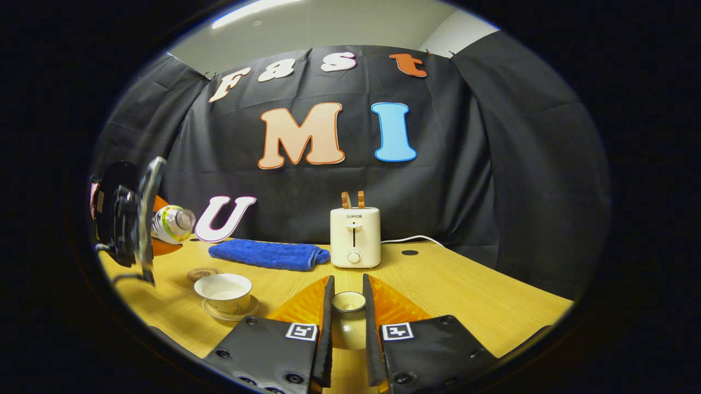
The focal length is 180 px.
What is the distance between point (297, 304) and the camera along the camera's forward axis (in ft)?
0.299

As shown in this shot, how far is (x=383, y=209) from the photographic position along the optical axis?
0.709 metres

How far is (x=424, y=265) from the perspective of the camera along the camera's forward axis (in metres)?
0.426

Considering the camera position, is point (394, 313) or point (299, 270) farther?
point (299, 270)

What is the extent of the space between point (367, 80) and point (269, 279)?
1.010 metres

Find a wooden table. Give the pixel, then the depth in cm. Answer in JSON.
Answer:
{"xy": [449, 284], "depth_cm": 29.0}

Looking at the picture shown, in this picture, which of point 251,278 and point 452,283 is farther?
point 251,278

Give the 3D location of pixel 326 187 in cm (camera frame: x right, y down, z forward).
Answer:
(-10.6, -6.7, 73.6)

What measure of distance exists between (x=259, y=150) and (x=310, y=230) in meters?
0.509

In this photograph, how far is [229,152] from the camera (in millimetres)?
767

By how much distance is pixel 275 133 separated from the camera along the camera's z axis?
2.331 ft

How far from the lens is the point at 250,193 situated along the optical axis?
0.775 meters

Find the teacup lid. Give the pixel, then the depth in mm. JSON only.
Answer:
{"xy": [349, 301], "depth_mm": 110}

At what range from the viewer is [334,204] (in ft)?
2.429

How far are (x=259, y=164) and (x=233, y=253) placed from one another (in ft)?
1.675

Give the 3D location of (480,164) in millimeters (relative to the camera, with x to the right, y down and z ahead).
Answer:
(572, -182, 604)

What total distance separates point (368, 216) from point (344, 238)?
90mm

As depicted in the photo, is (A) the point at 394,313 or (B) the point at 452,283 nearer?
(A) the point at 394,313

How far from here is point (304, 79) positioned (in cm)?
70.8
